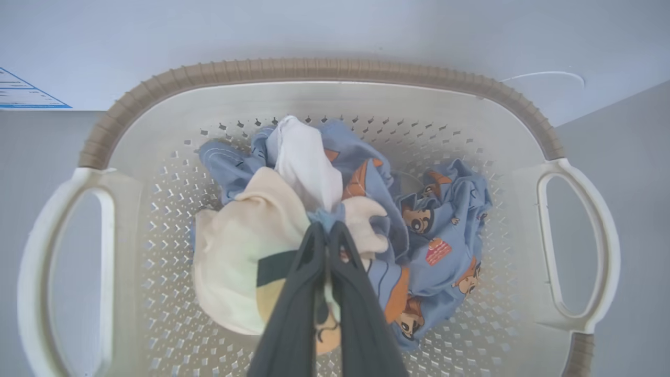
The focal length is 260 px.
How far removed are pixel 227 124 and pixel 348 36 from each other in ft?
0.300

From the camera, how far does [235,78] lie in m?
0.150

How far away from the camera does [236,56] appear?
5.67 inches

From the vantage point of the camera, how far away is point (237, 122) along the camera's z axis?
0.167 metres

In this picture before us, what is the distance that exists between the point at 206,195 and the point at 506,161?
0.757ft

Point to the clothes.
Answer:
[439,225]

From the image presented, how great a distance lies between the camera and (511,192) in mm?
196

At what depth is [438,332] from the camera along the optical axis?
0.229 meters

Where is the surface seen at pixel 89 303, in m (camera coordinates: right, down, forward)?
(-0.221, 0.110, 0.223)

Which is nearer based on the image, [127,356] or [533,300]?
[127,356]

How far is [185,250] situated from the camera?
19.1cm

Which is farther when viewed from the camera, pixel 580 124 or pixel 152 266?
pixel 580 124

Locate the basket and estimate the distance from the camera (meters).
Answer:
(314,68), 0.153 meters

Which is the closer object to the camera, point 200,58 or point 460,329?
point 200,58

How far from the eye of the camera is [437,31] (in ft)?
0.445

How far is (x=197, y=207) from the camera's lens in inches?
7.82

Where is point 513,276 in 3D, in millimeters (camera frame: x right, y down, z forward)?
(140, 74, 198)

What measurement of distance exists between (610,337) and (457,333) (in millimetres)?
244

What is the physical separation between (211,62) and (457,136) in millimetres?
178
